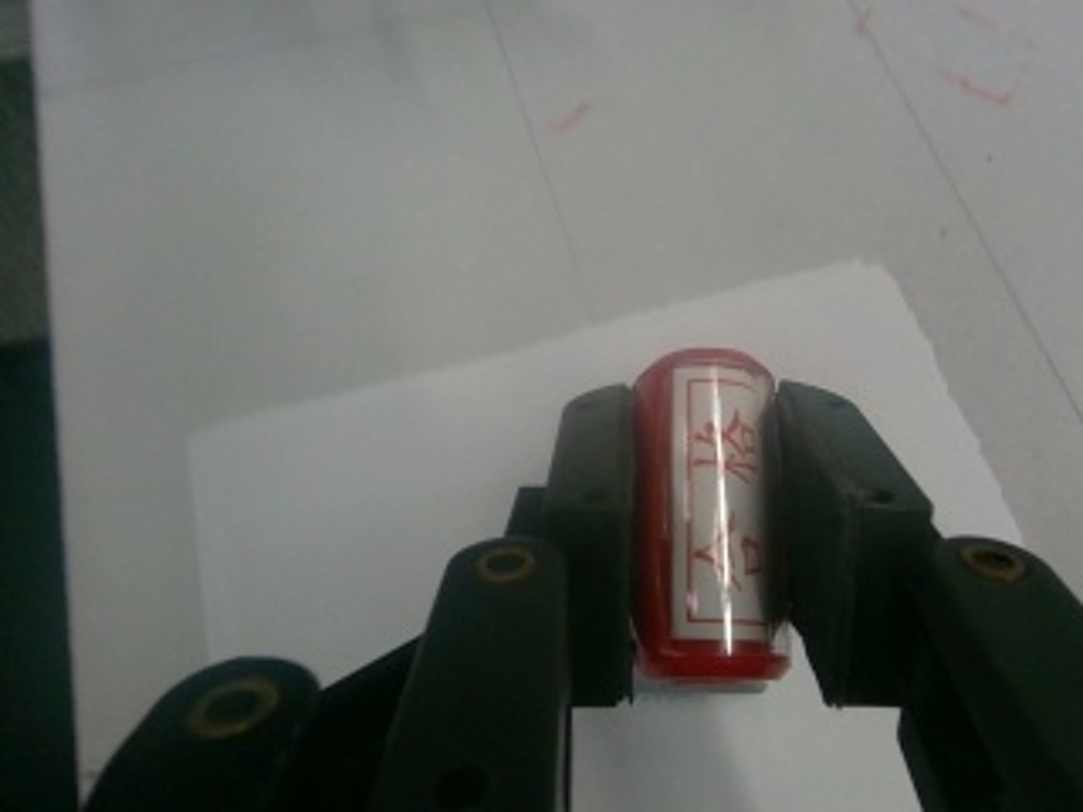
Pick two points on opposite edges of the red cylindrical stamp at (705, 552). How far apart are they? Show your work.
Physical size: about 4.1 cm
Edges: (696, 349), (712, 680)
Size in pixels = sqrt((712 - 696)^2 + (680 - 349)^2) = 331 px
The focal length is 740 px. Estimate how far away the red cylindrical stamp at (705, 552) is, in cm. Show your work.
Depth = focal length * physical size / size in pixels = 740 * 4.1 / 331 = 9.2 cm
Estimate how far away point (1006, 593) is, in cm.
6.6
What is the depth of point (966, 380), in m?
0.156
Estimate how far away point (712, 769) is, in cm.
12.6
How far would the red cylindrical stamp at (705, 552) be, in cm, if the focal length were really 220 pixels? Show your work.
Depth = focal length * physical size / size in pixels = 220 * 4.1 / 331 = 2.7 cm
